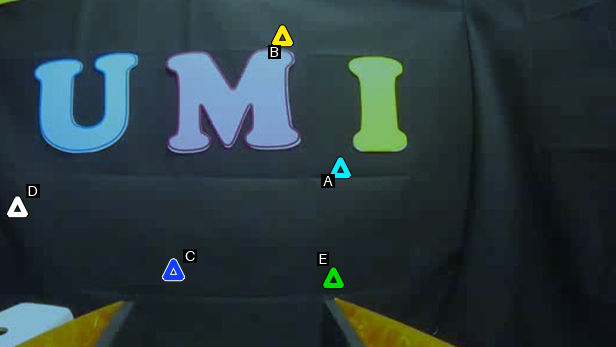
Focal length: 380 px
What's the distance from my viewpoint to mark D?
86.0 centimeters.

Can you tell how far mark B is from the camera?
104.4 centimeters.

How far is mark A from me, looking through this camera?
102.3 centimeters.

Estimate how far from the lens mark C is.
92.7 centimeters.

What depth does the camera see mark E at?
100.5 centimeters.

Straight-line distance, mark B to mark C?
80.3 centimeters.

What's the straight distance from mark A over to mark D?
92.0 centimeters.

